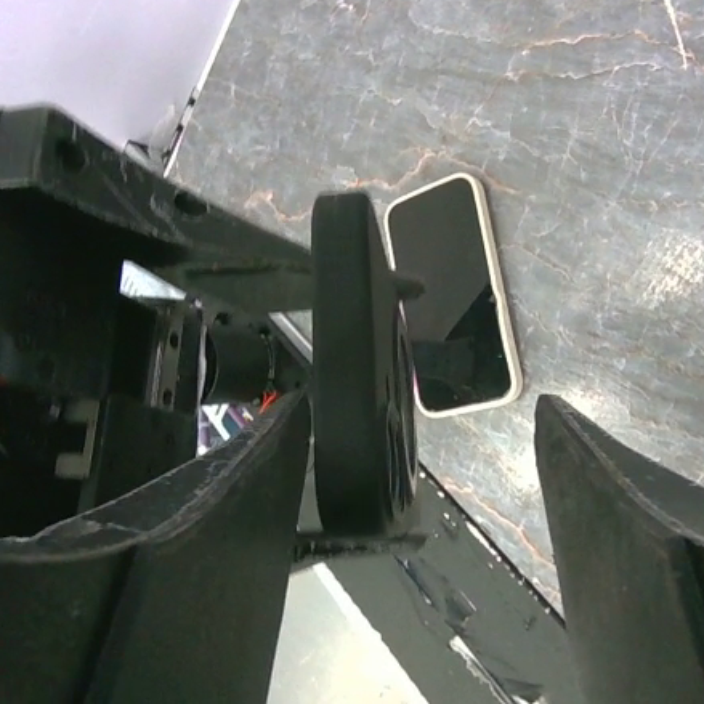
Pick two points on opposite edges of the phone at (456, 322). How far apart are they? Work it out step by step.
Real size ≈ 15.0 cm
Edges: (431, 185), (473, 410)
Size in the image = √((473 - 431)² + (410 - 185)²) = 229 px
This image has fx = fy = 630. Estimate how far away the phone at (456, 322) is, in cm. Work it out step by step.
Distance = focal length × real size / size in the image = 630 × 15.0 / 229 = 41.3 cm
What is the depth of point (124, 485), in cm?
17.7
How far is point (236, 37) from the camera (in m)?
0.56
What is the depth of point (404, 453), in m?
0.15
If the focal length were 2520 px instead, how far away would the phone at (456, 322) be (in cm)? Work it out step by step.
Distance = focal length × real size / size in the image = 2520 × 15.0 / 229 = 165.1 cm
